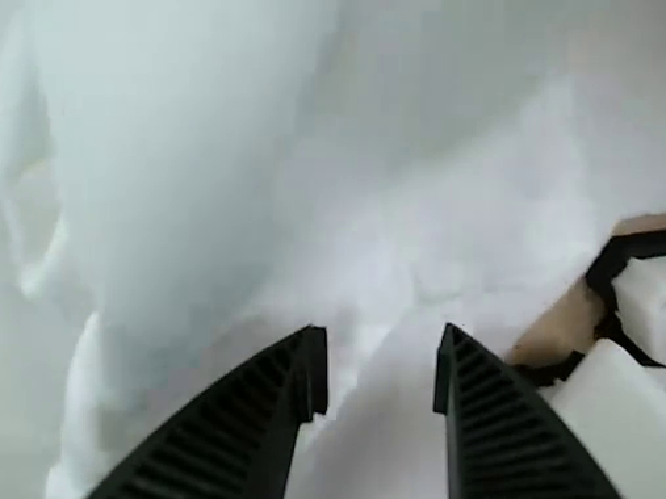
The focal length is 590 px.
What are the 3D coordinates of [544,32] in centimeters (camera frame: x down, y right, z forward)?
(-4.8, 4.7, 13.1)

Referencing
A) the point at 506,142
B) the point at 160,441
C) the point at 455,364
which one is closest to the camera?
the point at 160,441

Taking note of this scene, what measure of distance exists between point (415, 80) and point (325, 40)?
0.022 meters

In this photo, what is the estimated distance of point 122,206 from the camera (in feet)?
0.411

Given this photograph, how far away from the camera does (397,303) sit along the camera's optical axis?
0.524ft

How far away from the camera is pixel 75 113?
11.4cm

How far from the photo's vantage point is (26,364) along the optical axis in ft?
0.454

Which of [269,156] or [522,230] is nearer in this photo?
[269,156]

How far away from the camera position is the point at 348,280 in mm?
151

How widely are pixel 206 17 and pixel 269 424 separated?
0.244 ft

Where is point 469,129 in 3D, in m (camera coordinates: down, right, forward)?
(-0.028, 0.032, 0.138)

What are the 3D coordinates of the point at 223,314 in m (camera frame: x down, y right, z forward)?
(0.016, -0.027, 0.146)

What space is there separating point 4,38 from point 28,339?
65 millimetres

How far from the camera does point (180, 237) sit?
5.21 inches

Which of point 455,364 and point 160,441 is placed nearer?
point 160,441

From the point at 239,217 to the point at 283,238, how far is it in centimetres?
1.2

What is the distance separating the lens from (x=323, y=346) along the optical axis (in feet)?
0.432

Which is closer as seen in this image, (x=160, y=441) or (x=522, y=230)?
(x=160, y=441)

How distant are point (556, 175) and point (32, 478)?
0.156m

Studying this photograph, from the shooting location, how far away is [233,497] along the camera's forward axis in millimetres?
86

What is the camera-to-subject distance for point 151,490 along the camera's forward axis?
0.278ft

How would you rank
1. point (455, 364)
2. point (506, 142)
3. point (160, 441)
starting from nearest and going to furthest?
point (160, 441)
point (455, 364)
point (506, 142)

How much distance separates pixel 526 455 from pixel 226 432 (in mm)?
48
